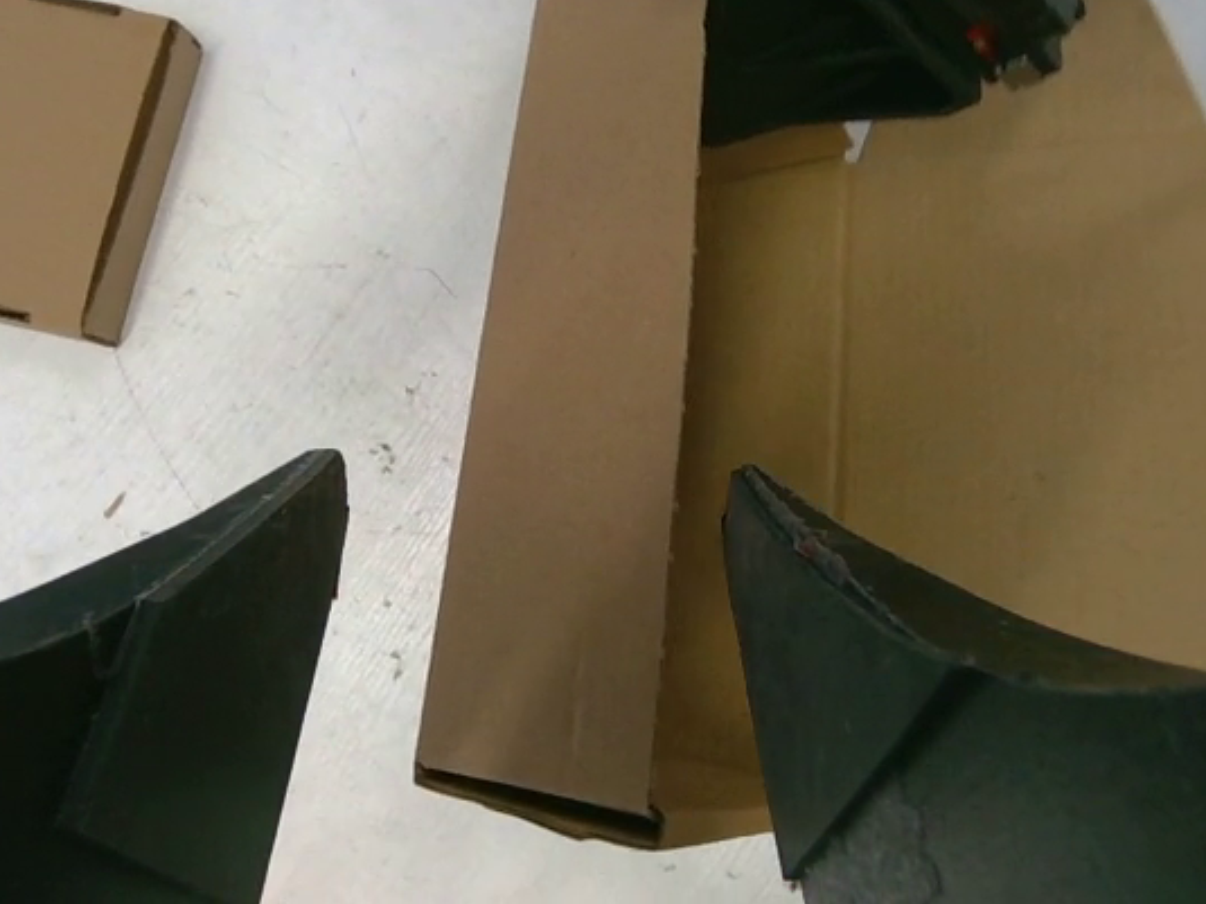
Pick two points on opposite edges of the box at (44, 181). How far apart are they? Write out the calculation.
Physical size ≈ 12.9 cm
Opposite edges: (5, 320), (95, 3)
Apparent size = √((95 − 5)² + (320 − 3)²) = 330 px
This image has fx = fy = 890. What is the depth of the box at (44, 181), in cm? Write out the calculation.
Depth = focal length × physical size ÷ apparent size = 890 × 12.9 ÷ 330 = 34.8 cm
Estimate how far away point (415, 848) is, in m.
0.33
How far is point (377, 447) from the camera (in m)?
0.34
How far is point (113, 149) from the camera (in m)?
0.34
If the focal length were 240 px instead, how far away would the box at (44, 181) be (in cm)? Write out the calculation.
Depth = focal length × physical size ÷ apparent size = 240 × 12.9 ÷ 330 = 9.4 cm
